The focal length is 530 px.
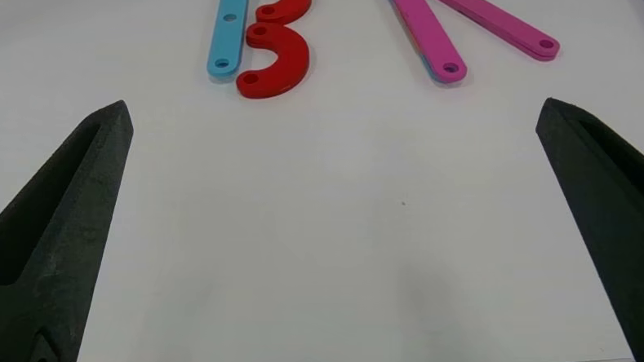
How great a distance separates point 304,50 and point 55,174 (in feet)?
0.838

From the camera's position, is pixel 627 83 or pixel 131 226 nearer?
pixel 131 226

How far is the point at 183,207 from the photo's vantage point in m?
0.269

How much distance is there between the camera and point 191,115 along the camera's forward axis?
30.9 cm

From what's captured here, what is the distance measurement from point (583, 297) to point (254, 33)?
24.5cm

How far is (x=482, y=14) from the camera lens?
0.348 metres

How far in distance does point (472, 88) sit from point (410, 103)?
0.039 meters

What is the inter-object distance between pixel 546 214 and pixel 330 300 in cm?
11.2

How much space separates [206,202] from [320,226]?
0.060 m

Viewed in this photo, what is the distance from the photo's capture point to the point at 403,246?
0.252 metres

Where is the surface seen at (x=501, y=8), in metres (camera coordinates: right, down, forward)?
(0.124, -0.120, 0.360)

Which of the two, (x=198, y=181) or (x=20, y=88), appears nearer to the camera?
(x=198, y=181)

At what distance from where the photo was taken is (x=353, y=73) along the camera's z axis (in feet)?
1.068

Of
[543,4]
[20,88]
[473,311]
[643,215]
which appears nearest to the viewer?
[643,215]

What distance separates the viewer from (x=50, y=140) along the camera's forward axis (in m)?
0.302

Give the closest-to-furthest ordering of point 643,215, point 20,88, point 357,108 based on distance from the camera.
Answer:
1. point 643,215
2. point 357,108
3. point 20,88

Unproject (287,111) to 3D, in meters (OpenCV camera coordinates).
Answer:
(-0.020, -0.041, 0.308)

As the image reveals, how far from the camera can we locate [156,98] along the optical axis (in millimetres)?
320

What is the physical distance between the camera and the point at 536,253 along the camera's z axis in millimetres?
247

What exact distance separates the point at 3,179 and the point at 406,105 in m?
0.232

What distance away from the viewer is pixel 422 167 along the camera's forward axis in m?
0.280

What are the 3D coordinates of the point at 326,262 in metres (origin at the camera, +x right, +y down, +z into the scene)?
(0.002, 0.037, 0.248)

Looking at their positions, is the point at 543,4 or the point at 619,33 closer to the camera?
the point at 619,33
